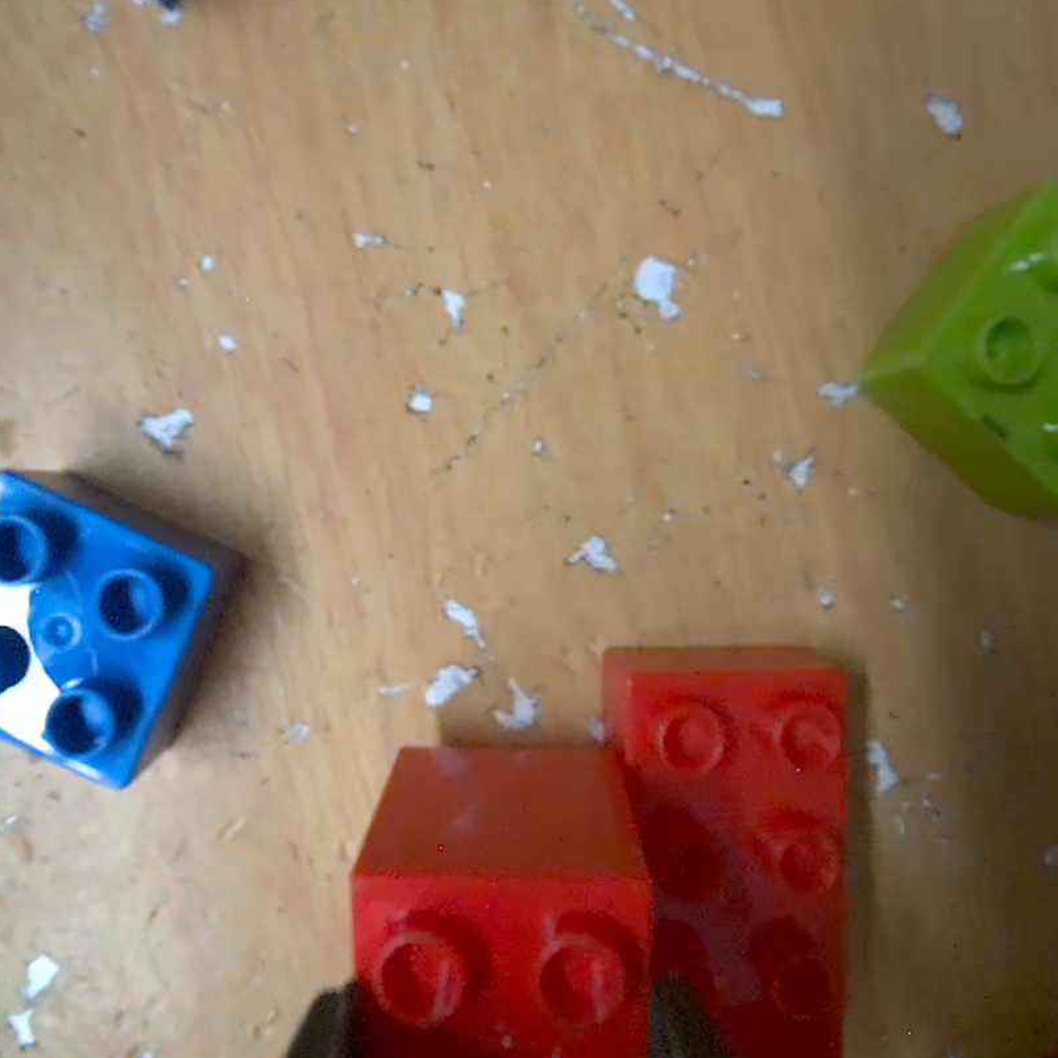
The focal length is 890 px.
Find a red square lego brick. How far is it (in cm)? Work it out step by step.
Position in the image: (497, 876)
Edges: (356, 963), (648, 966)
Size in the image = sqrt((648 - 356)**2 + (966 - 963)**2) = 292 px
True size ~ 2.8 cm
Depth = focal length * true size / size in the image = 890 * 2.8 / 292 = 8.5 cm
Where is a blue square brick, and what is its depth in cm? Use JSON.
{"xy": [83, 596], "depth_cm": 11.6}
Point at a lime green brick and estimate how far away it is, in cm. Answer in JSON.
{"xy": [1024, 365], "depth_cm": 11.8}
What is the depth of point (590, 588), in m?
0.139
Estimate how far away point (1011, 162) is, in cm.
13.9
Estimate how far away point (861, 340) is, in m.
0.139
